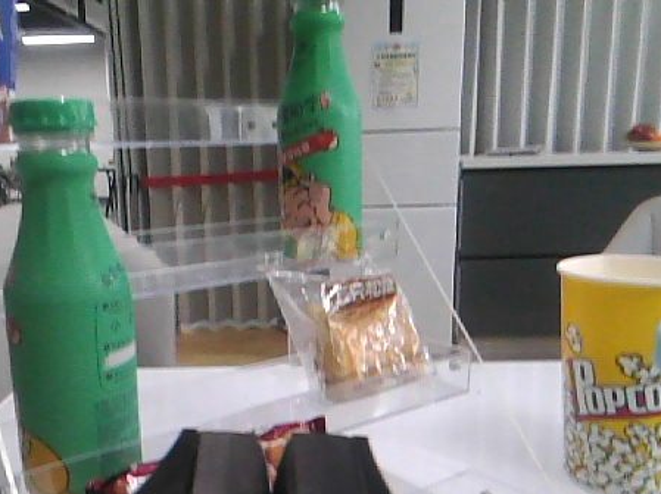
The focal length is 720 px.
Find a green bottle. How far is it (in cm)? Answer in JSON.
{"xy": [69, 297], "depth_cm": 36.3}
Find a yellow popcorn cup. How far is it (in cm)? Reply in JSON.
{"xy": [629, 412], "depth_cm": 56.2}
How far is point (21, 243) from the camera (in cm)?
37.1
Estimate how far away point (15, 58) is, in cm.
48.8
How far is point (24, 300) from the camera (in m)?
0.365
